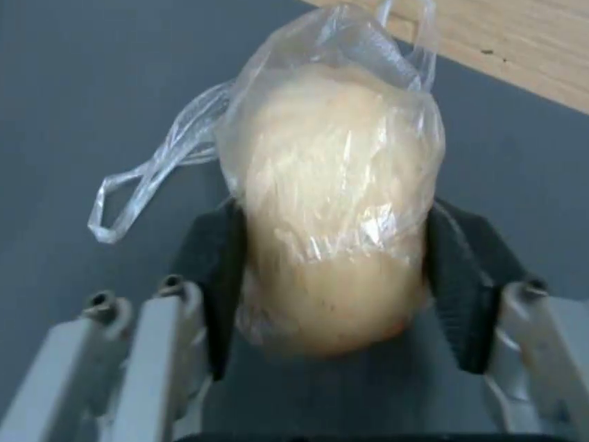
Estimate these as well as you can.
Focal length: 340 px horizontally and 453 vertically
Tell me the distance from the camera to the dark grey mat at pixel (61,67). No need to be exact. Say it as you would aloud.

One hundred seventy millimetres

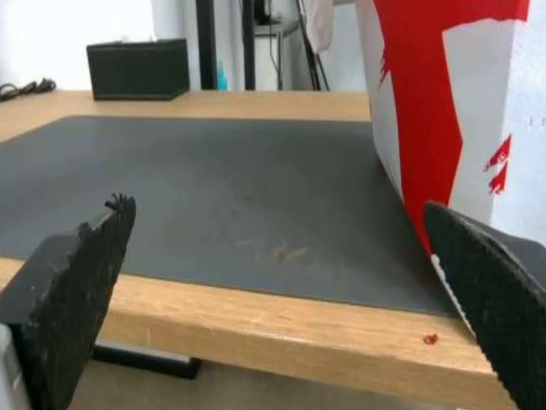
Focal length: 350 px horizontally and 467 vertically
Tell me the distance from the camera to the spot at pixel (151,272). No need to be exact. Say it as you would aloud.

Two hundred seventy-nine millimetres

